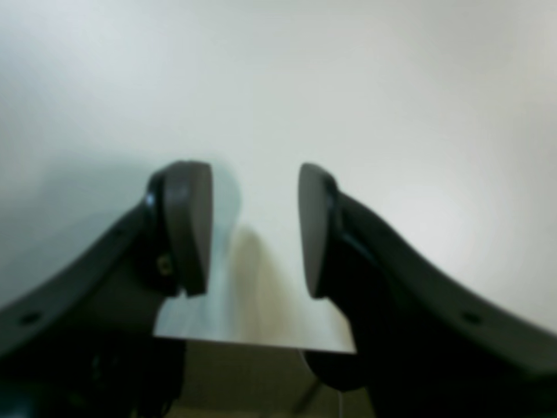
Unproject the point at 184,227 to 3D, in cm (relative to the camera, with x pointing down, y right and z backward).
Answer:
(0.5, -2.4, -8.1)

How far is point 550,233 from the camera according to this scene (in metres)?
0.173

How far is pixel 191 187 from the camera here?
82 mm

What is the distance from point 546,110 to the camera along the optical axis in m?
0.169

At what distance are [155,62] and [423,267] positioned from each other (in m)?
0.130

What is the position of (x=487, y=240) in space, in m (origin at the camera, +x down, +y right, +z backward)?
(0.016, 0.103, -0.166)

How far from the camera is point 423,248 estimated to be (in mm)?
160

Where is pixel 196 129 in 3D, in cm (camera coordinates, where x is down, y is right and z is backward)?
(-3.5, -3.7, -13.8)

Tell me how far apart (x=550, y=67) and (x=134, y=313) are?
21.8 cm

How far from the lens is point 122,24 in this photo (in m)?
0.131

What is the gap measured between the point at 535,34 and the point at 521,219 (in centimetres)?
9.2

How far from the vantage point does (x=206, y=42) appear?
0.449 feet

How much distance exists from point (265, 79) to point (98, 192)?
0.292 ft

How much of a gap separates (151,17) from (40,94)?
0.189ft

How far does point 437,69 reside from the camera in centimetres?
15.7

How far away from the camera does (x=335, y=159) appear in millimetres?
150

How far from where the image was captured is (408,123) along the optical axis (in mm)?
156

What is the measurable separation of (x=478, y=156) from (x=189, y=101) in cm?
14.1
